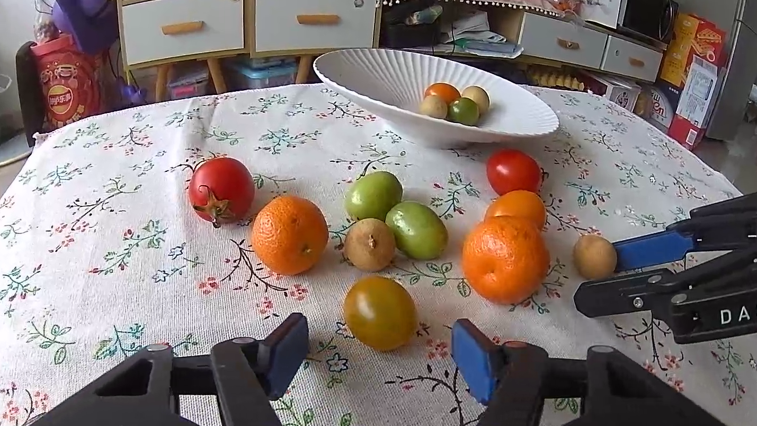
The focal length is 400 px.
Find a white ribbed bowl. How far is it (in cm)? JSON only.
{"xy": [381, 75], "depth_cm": 35.7}
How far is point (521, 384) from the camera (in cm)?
7.8
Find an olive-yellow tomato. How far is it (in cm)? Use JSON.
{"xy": [380, 312], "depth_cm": 14.9}
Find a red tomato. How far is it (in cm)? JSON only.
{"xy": [221, 190], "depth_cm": 19.8}
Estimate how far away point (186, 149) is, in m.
0.265
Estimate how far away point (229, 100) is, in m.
0.355
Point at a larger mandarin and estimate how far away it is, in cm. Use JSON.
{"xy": [505, 260], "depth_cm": 16.5}
